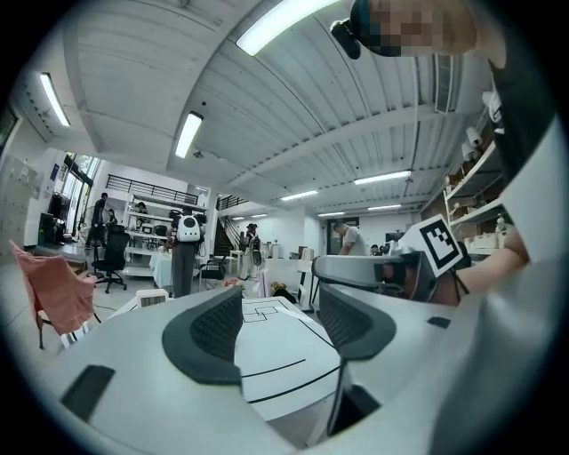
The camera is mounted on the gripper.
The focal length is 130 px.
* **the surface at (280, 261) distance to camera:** 1.8 meters
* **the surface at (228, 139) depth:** 2.2 meters
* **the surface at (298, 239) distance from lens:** 4.6 meters
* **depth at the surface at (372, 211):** 4.5 meters
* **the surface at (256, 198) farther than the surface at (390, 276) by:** 4.6 meters
